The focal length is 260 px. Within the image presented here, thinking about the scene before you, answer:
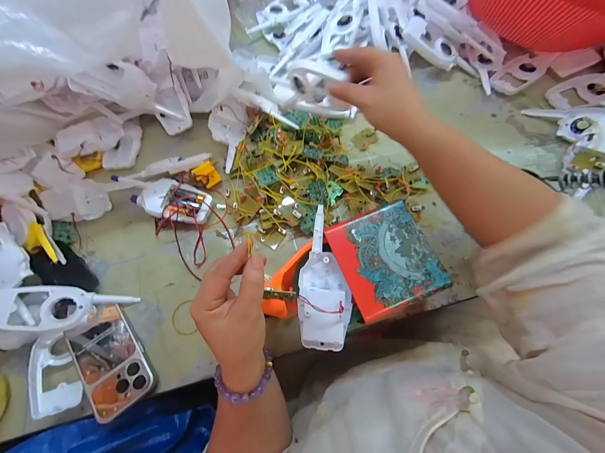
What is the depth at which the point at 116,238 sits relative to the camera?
431 millimetres

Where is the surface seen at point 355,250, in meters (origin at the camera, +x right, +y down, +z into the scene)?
(0.063, 0.028, 0.307)

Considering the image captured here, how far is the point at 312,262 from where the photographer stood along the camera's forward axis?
32.2 centimetres

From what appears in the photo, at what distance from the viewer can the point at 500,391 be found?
0.24m

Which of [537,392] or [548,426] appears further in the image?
[537,392]

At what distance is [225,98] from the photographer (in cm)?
45.6

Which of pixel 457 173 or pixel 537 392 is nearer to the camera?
pixel 537 392

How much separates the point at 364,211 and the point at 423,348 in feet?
0.72

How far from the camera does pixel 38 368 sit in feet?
1.15

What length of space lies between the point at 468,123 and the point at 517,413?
0.44 meters

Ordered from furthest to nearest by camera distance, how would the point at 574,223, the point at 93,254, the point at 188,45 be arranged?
the point at 93,254 > the point at 188,45 > the point at 574,223

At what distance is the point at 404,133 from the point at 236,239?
28.3cm

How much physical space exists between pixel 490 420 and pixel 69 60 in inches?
20.20

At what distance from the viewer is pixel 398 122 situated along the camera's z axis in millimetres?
287

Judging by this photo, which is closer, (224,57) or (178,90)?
(224,57)

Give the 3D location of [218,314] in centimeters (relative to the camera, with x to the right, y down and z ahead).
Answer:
(-7.3, 7.7, 22.7)

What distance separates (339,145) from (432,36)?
290 millimetres

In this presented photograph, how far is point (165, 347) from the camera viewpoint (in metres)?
0.37

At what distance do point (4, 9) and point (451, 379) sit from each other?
569 millimetres

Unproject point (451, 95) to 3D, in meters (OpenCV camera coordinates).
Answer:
(0.277, -0.244, 0.485)

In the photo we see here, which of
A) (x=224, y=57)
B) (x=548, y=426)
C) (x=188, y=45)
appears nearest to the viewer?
(x=548, y=426)

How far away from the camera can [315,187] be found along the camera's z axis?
1.324 ft

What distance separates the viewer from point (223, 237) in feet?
1.39
